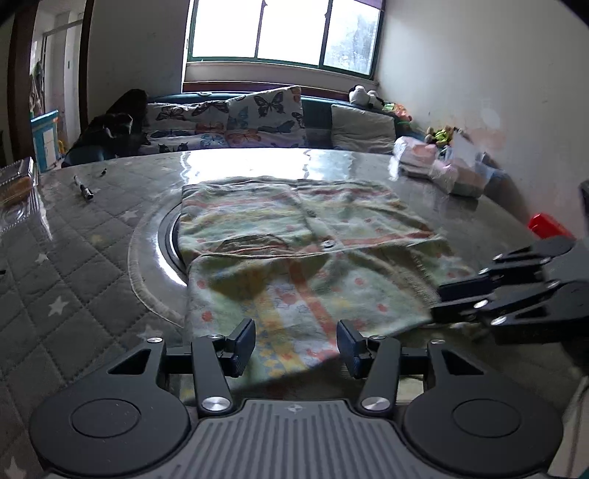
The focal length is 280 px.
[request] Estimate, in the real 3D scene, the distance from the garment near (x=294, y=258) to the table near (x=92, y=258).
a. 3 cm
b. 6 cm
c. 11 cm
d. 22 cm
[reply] d
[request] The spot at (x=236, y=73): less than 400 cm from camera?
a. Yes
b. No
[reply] a
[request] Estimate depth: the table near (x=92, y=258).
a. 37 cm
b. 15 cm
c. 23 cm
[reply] c
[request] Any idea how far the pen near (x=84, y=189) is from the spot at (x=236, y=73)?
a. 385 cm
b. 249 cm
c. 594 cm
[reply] b
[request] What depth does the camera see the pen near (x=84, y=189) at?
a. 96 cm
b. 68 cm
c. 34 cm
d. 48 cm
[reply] c
